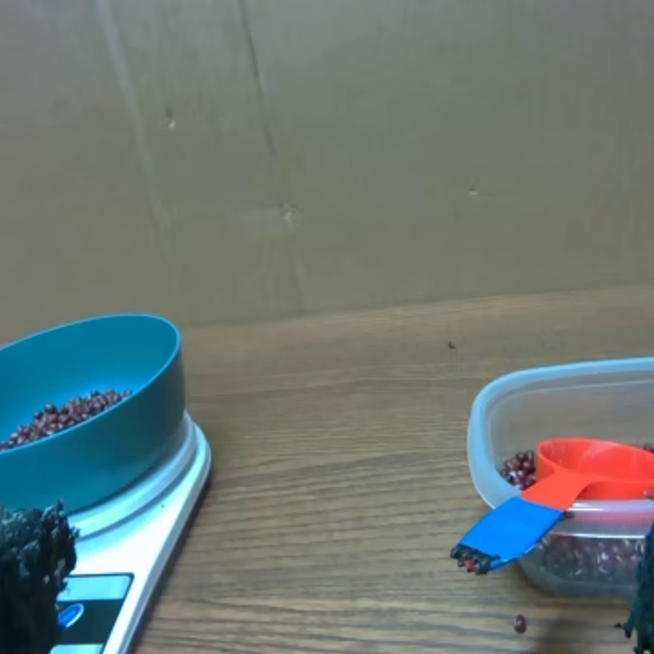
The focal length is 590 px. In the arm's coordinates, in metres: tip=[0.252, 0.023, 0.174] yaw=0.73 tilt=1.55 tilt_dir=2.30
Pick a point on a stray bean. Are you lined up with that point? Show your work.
Stray bean: at (520, 624)
Where the gripper would land if lowered vertically: below the image
Offset right in the image ~ 0.048 m
Offset up in the image ~ 0.118 m
Image right, in the arm's axes = (cos(yaw), sin(yaw)) = (cos(0.73), sin(0.73)) = (0.745, 0.667)
Image up, in the arm's axes = (-sin(yaw), cos(yaw)) = (-0.667, 0.745)
Move = offset right * image right + offset up * image up = 0.048 * (0.745, 0.667) + 0.118 * (-0.667, 0.745) = (-0.043, 0.120) m
Target = tip + move = (0.252, 0.023) + (-0.043, 0.120) = (0.209, 0.143) m
Length of the move = sqrt((-0.043)**2 + 0.120**2) = 0.127 m
Lined up (within 0.02 m)? 0.127 >= 0.02, so no
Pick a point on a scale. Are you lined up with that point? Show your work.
Scale: at (138, 529)
Where the gripper would land if lowered vertically: below the image
Offset right in the image ~ -0.158 m
Offset up in the image ~ 0.188 m
Image right, in the arm's axes = (cos(yaw), sin(yaw)) = (cos(0.73), sin(0.73)) = (0.745, 0.667)
Image up, in the arm's axes = (-sin(yaw), cos(yaw)) = (-0.667, 0.745)
Move = offset right * image right + offset up * image up = -0.158 * (0.745, 0.667) + 0.188 * (-0.667, 0.745) = (-0.243, 0.035) m
Target = tip + move = (0.252, 0.023) + (-0.243, 0.035) = (0.009, 0.058) m
Length of the move = sqrt((-0.243)**2 + 0.035**2) = 0.246 m
Lined up (within 0.02 m)? 0.246 >= 0.02, so no
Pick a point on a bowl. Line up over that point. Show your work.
Bowl: at (48, 409)
Where the gripper would land if lowered vertically: below the image
Offset right in the image ~ -0.255 m
Offset up in the image ~ 0.291 m
Image right, in the arm's axes = (cos(yaw), sin(yaw)) = (cos(0.73), sin(0.73)) = (0.745, 0.667)
Image up, in the arm's axes = (-sin(yaw), cos(yaw)) = (-0.667, 0.745)
Move = offset right * image right + offset up * image up = -0.255 * (0.745, 0.667) + 0.291 * (-0.667, 0.745) = (-0.384, 0.047) m
Target = tip + move = (0.252, 0.023) + (-0.384, 0.047) = (-0.132, 0.070) m
Length of the move = sqrt((-0.384)**2 + 0.047**2) = 0.387 m
Lined up before the move (within 0.02 m)? 0.387 >= 0.02, so no
